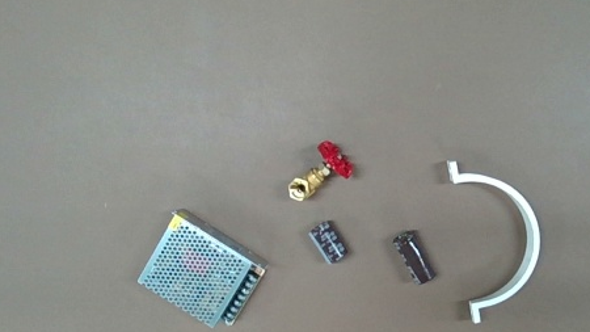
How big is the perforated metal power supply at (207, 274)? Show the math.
Physical span: about 12.5 cm
Edges: (159, 244), (247, 299)
Span in pixels = sqrt((247 - 159)^2 + (299 - 244)^2) = 104 px
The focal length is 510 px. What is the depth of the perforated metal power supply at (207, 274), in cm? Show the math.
Distance = focal length * physical span / span in pixels = 510 * 12.5 / 104 = 61.3 cm
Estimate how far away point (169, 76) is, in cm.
61.5
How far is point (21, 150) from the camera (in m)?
0.64
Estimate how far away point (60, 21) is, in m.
0.61
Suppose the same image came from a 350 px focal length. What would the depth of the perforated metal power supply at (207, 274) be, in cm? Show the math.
Distance = focal length * physical span / span in pixels = 350 * 12.5 / 104 = 42.1 cm
